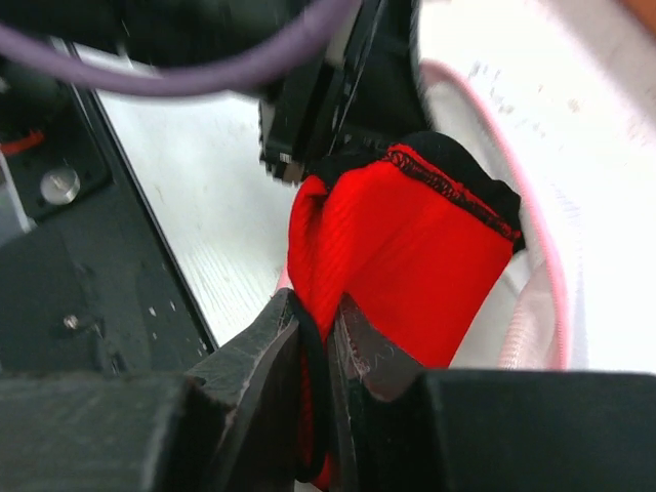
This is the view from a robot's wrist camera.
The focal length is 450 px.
Seen from the camera, which is farther off, pixel column 275, row 261 or pixel column 397, row 110?
Answer: pixel column 275, row 261
What is the true 3D distance from pixel column 582, row 39 to pixel column 275, row 261 (inches)? Leave out the unit.
Answer: 11.1
Camera distance of pixel column 206, row 212 (inches)? Leave out the unit.
Answer: 12.7
Between pixel column 474, row 41 and pixel column 206, row 212, how far is it (inches)? Leave out the unit.
Answer: 9.6
Find the distance between pixel column 255, row 229 and the camera. Give it in inches. Leave out the unit.
Answer: 12.4
depth of pixel column 2, row 94
Give it in inches. Leave out the unit.
Answer: 12.1
